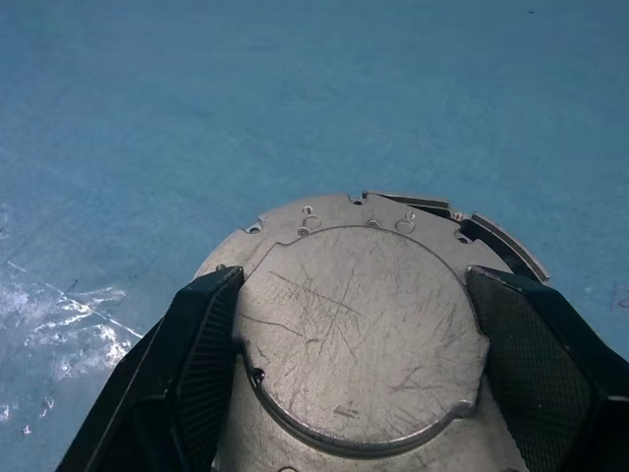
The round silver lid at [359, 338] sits 9 centimeters from the camera.
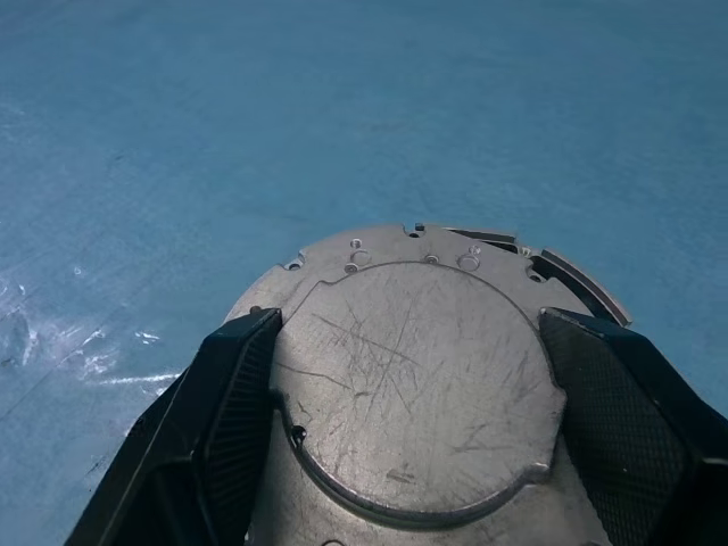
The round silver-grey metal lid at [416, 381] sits 9 centimeters from the camera.
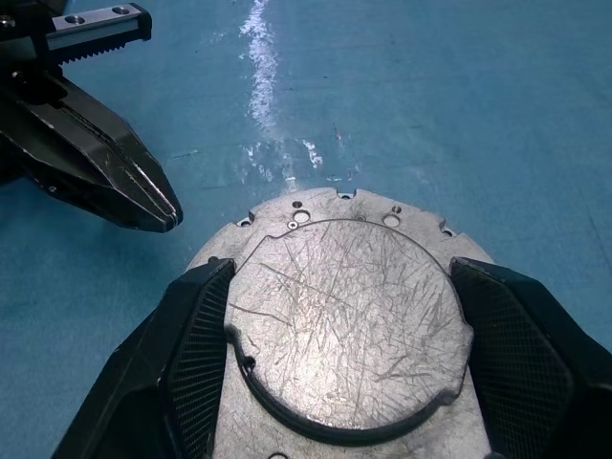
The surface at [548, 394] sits 6 centimeters from the camera.
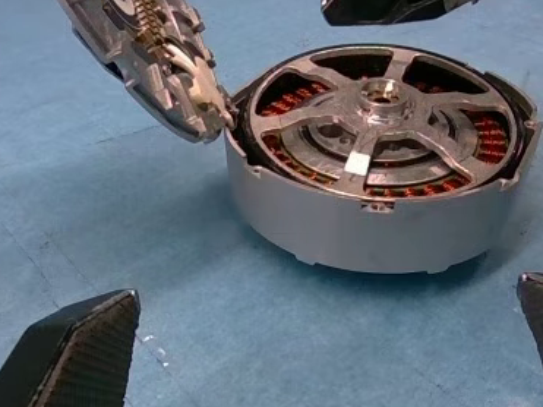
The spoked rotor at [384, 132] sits 16 centimeters from the camera.
